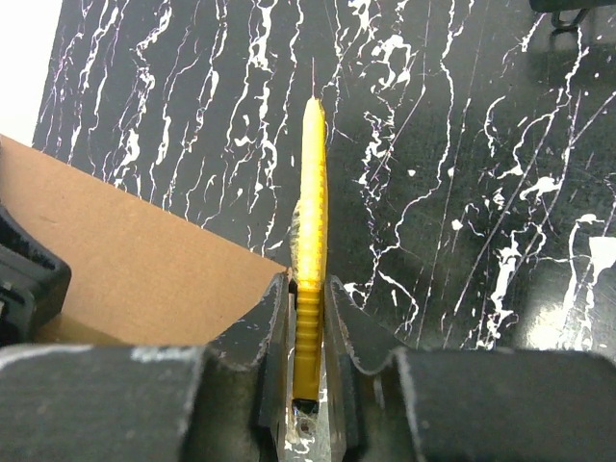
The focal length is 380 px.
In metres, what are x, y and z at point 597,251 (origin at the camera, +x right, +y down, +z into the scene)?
(0.162, 0.009, 0.211)

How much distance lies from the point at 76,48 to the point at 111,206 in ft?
1.54

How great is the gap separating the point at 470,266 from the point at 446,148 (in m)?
0.08

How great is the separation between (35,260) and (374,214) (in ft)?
0.69

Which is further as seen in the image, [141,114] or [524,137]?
[141,114]

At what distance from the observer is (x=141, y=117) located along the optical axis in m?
0.43

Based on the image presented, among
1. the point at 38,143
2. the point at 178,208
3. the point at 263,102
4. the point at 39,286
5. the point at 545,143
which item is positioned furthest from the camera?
the point at 38,143

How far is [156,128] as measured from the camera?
16.20 inches

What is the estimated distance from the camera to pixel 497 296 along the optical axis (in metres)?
0.23

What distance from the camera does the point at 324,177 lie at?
0.14 meters

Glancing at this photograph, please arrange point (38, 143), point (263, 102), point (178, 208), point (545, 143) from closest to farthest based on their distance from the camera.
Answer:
point (545, 143), point (263, 102), point (178, 208), point (38, 143)

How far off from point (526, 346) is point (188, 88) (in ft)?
1.25

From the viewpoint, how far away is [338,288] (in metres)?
0.13

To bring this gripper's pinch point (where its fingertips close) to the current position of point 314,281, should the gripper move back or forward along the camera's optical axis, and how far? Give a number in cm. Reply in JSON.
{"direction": "back", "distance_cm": 1.9}

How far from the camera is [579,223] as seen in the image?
21.6cm

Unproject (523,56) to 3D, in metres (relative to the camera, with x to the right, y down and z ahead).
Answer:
(0.137, -0.116, 0.241)

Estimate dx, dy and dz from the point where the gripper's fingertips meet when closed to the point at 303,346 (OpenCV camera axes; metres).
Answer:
(-0.001, 0.016, -0.028)

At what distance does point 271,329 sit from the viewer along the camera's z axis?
0.09 meters

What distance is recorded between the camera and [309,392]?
0.12 metres

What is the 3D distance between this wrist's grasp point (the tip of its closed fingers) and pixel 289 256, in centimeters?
16.2

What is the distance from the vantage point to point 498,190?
240mm

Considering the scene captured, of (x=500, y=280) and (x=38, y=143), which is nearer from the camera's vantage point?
(x=500, y=280)

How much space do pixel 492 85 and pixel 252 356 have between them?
25.1cm

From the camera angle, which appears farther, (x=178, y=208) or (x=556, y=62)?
(x=178, y=208)

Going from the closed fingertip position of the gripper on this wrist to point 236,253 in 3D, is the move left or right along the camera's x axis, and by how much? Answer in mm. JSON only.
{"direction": "left", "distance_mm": 39}

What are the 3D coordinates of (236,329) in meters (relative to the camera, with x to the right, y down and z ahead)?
(-0.018, 0.023, 0.091)

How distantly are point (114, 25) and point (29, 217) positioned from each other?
0.43 metres
